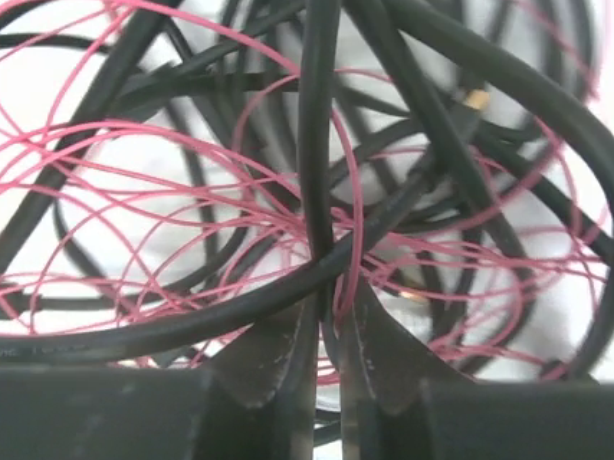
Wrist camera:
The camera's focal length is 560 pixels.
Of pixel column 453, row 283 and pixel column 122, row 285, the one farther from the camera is pixel column 122, row 285.
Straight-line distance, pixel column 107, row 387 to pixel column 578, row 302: 217 millimeters.
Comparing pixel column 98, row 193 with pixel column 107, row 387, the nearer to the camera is pixel column 107, row 387.
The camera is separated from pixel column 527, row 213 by 217 millimeters.
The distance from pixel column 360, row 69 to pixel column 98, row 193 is 133 millimeters.
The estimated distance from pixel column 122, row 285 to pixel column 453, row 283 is 157 millimeters.
